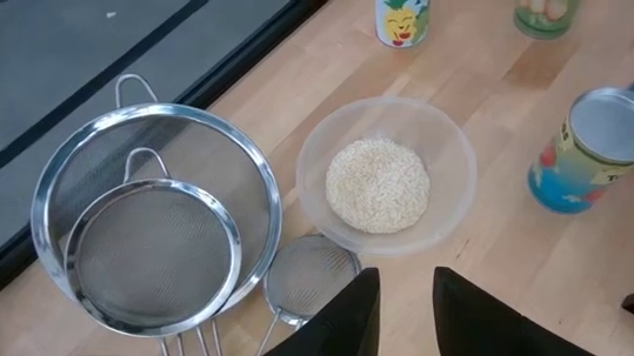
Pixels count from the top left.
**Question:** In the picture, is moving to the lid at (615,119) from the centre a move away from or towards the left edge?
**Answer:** away from

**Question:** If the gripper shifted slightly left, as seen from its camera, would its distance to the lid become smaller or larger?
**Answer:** larger

